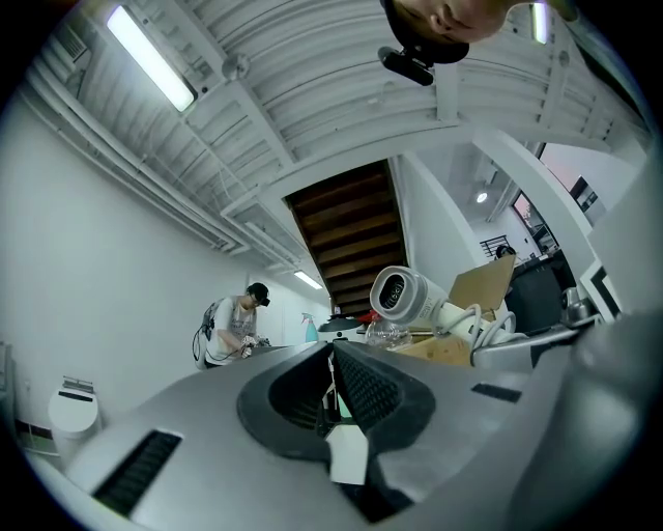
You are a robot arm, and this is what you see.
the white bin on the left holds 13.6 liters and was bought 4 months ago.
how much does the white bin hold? 13.6 liters
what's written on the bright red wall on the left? that wall is white, not red, and looks blank
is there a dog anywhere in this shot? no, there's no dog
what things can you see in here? there's a gripper, a white hair dryer-like object with a cord, a cardboard box, a spray bottle, a white bin, ceiling lights and a couple of people.
Give me the direct distance from the surface at (392,302) to the dryer @ (412,296). Report lengths in m. 0.03
